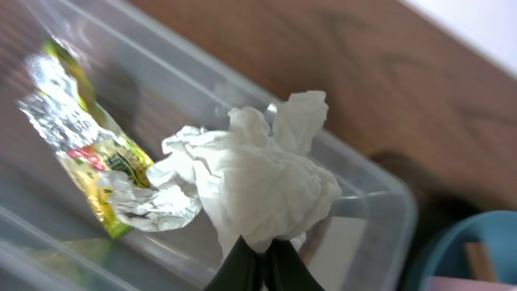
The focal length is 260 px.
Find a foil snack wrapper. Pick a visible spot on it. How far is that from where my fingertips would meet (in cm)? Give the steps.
Where the fingertips would meet: at (257, 238), depth ≈ 9.5 cm
Foil snack wrapper: at (95, 149), depth ≈ 19.3 cm
Ahead = object depth - fingertip depth = 19.3 - 9.5 = 9.8 cm
Right of the fingertips ≈ -12.1 cm
Down from the fingertips ≈ -3.1 cm
Distance = √(ahead² + right² + down²) = √(9.8² + (-12.1)² + (-3.1)²) = 15.9 cm
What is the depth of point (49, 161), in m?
0.20
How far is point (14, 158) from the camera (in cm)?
20.1
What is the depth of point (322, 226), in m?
0.23
